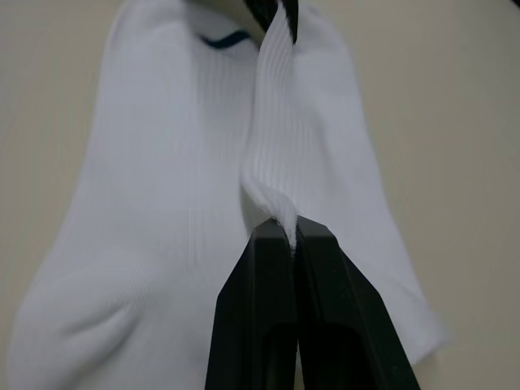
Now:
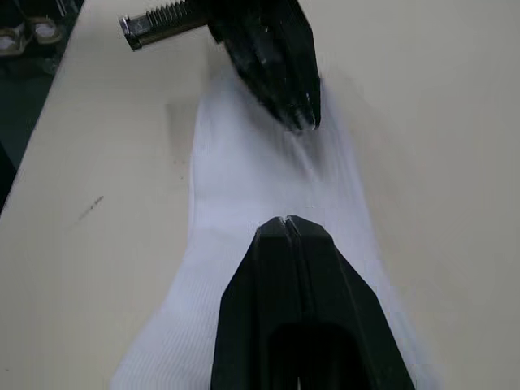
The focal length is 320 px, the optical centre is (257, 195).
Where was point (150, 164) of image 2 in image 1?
[67, 52]
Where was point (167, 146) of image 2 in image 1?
[90, 40]
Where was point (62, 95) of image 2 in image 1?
out of view
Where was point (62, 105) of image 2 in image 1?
out of view
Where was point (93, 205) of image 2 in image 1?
out of view
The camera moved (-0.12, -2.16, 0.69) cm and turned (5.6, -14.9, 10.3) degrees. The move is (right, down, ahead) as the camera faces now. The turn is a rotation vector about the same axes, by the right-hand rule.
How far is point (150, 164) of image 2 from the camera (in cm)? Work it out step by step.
Match in image 1: (67, 52)
Lens distortion: small
Without the rotation = (67, 52) rotated by (-5.6, 14.9, -10.3) degrees = (154, 125)
Shift in y = 125 - 164 = -39 px
Pixels from centre = 125 - 195 = -70 px
Depth = (focal length * move down - pixels from centre * move ahead) / shift = (320 * (-2.16) - (-70) * 0.69) / (-39) = (-691.2 - (-48.3)) / (-39) = -642.9 / (-39) = 16.5 cm
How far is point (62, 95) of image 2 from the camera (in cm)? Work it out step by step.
Match in image 1: out of view, so can't triangulate
Depth ~ 19.7 cm
